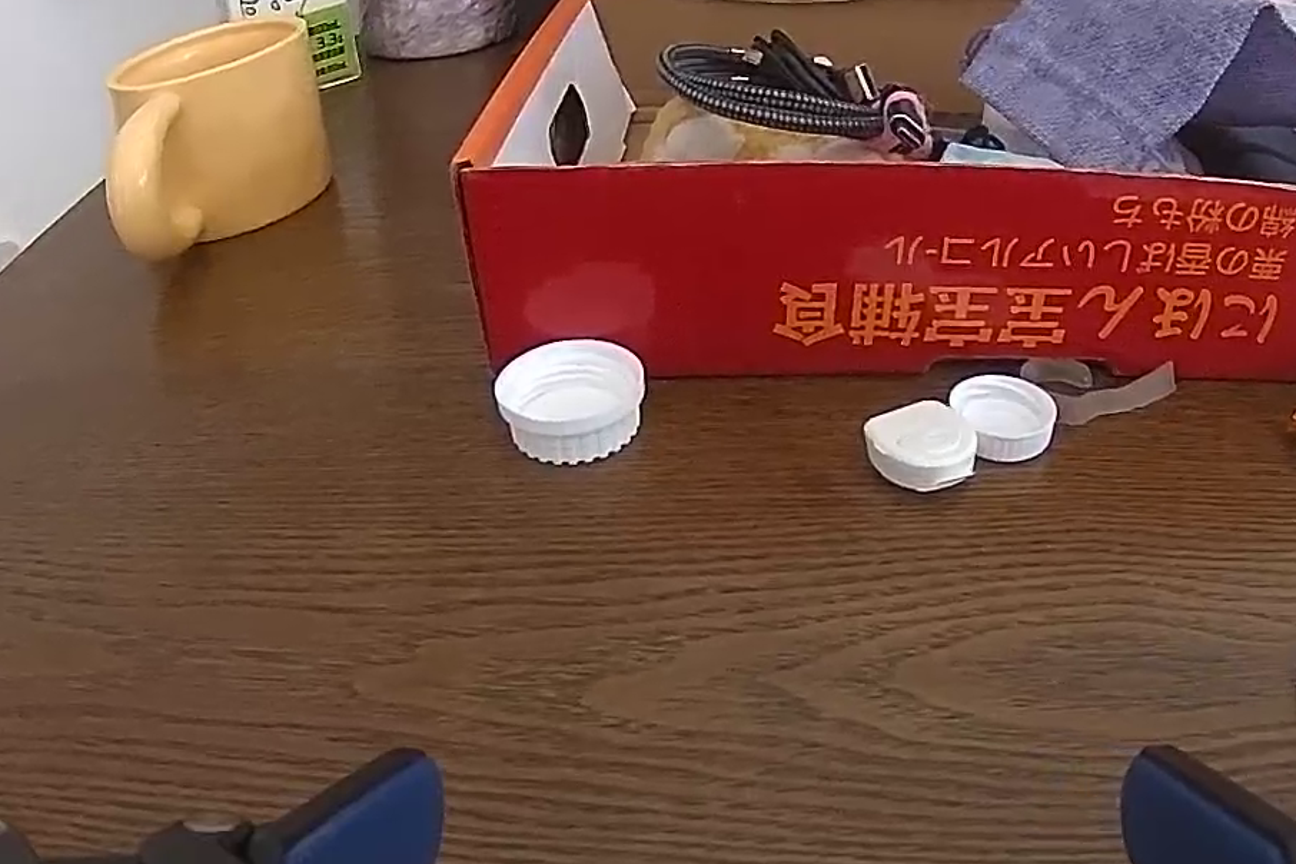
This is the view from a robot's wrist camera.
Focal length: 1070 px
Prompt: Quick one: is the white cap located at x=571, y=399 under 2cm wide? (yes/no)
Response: no

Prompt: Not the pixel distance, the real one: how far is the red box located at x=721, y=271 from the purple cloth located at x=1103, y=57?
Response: about 15.3cm

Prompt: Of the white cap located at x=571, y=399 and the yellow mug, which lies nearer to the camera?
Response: the white cap

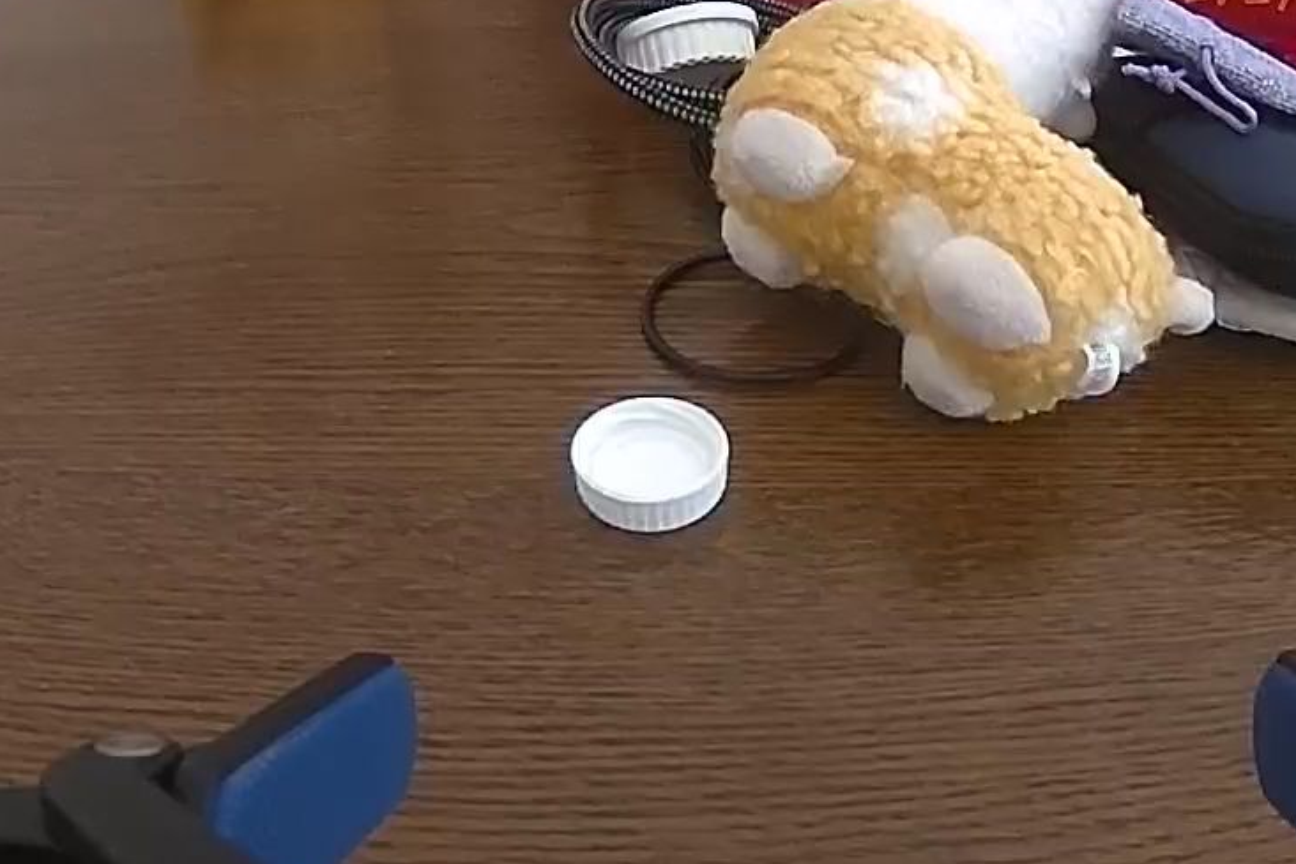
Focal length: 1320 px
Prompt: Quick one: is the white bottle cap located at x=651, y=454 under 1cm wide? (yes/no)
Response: no

